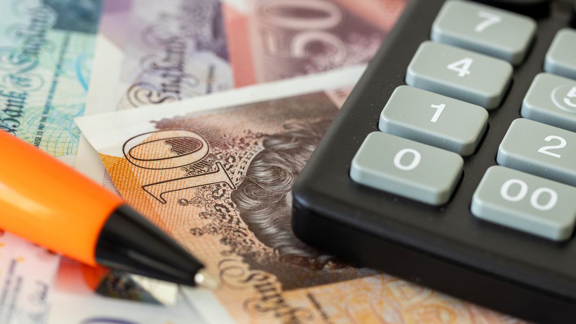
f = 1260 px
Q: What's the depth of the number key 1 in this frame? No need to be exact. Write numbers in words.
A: one hundred sixty-one millimetres
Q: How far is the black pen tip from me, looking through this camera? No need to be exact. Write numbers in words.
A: one hundred forty-eight millimetres
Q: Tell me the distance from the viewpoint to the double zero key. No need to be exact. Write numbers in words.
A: one hundred fifty-two millimetres
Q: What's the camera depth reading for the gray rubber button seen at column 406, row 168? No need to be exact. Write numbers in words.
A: one hundred fifty-four millimetres
